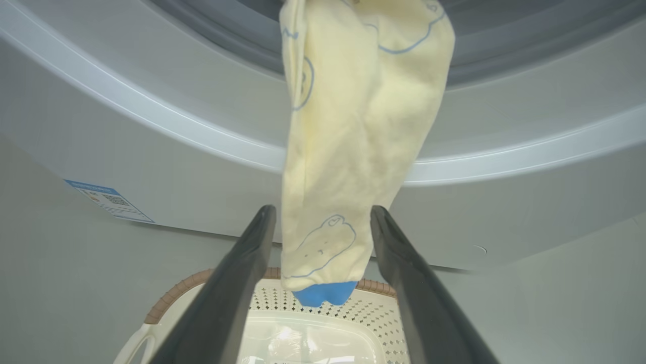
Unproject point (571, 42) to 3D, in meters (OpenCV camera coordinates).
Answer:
(0.126, -0.067, 0.118)

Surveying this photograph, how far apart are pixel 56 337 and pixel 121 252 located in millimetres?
131

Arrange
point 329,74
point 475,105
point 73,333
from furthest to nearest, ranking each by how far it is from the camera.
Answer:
point 73,333 → point 475,105 → point 329,74

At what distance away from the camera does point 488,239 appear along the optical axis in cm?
29.6

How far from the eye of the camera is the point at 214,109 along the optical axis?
189mm

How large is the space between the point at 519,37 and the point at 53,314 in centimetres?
57.7

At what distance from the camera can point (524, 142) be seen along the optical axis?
0.172 m

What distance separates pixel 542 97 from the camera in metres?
0.147

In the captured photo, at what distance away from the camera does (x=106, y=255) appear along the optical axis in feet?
1.192

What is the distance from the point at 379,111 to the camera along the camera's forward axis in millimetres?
132

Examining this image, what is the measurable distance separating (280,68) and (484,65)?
0.118m

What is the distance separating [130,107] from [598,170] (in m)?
0.341

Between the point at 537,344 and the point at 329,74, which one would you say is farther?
the point at 537,344

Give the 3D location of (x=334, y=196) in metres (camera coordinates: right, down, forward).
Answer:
(0.007, 0.013, 0.149)

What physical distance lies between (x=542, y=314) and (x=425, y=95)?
51.9 cm

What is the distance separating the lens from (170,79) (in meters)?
0.169

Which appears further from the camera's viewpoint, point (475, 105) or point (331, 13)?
point (475, 105)

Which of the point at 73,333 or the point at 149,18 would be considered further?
the point at 73,333

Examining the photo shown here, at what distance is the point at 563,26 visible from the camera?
11.0 cm

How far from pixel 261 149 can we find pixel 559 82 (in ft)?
0.682

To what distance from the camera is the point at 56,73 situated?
14.6 cm

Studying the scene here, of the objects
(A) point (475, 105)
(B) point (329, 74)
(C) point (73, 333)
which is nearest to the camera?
(B) point (329, 74)

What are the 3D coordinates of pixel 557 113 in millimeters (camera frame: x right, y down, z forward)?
(150, -40, 152)
